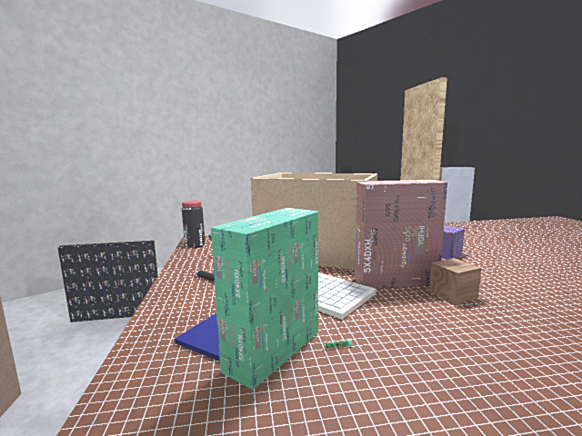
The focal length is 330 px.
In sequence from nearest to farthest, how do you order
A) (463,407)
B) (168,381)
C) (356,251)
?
(463,407) → (168,381) → (356,251)

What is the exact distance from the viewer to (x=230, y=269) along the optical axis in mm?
392

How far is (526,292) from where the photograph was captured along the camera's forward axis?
664 mm

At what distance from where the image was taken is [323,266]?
83.1cm

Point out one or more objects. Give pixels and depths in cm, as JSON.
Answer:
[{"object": "jar", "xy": [193, 223], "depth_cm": 98.3}, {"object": "box", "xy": [398, 232], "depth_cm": 67.4}, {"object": "block", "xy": [455, 281], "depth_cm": 61.6}]

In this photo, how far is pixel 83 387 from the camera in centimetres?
159.9

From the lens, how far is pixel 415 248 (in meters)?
0.69

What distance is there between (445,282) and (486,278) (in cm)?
17.6

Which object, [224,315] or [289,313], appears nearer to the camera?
[224,315]

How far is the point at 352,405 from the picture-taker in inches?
15.02

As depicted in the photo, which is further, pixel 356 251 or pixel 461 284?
pixel 356 251

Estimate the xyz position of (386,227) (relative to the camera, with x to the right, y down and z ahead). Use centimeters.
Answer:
(19.6, 1.9, 66.9)

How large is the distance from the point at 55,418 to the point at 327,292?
4.973ft

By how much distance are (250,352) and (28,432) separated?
1.57 meters

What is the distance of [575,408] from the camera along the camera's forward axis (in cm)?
37.2

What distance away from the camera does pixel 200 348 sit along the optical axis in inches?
18.99

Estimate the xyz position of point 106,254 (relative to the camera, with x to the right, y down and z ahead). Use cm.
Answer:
(-121.1, 24.2, 215.7)

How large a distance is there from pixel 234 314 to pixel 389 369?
8.81 inches
